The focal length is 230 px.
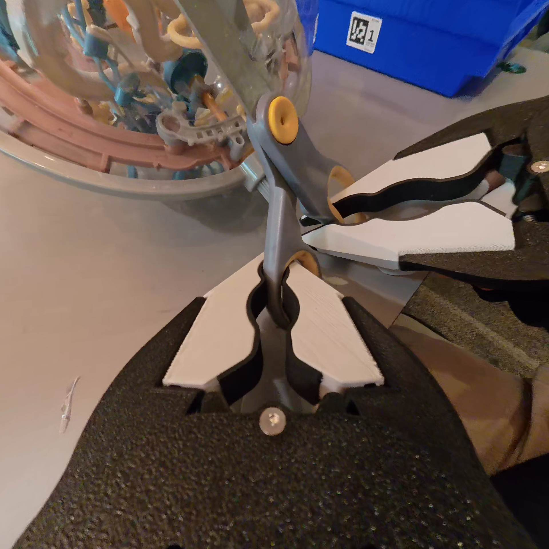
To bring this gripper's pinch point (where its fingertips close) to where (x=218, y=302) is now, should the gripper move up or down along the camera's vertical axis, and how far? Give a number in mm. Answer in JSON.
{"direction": "down", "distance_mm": 25}

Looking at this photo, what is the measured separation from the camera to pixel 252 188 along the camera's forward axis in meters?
0.114

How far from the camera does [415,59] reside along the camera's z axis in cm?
26.7

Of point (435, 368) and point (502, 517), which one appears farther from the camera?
point (435, 368)

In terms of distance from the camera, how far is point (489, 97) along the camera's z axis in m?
0.273

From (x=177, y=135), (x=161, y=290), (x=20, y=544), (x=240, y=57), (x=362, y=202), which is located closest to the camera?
(x=20, y=544)

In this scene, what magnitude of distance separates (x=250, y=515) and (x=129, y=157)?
12.9 cm

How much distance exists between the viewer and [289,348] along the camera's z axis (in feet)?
0.242

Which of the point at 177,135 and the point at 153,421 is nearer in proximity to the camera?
the point at 153,421

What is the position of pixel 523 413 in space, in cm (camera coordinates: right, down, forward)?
(22.4, 12.5, 20.6)

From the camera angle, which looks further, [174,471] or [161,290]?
[161,290]

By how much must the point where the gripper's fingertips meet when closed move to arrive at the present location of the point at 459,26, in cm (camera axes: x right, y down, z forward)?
(18.1, -22.9, 7.3)

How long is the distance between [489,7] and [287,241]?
1.003 ft

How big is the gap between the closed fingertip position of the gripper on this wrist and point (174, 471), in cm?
12.2

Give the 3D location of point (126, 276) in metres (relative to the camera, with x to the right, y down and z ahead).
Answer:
(-0.107, 0.001, 0.167)

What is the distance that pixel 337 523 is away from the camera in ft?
0.127

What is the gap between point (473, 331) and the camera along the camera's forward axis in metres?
0.852

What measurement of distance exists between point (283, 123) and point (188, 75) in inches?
1.82

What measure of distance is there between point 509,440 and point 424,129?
0.302 metres

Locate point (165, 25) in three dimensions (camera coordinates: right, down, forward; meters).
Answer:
(-0.038, -0.087, 0.080)

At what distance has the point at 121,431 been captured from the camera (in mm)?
54

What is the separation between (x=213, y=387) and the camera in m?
0.063

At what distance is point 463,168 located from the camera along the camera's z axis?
112mm

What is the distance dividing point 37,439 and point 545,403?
36.7 cm

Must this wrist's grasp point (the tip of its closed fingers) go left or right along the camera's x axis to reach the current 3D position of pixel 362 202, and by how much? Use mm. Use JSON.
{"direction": "right", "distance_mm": 53}

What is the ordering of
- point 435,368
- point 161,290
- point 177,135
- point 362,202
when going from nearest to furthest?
point 177,135, point 362,202, point 161,290, point 435,368

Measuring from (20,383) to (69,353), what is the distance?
2.8 centimetres
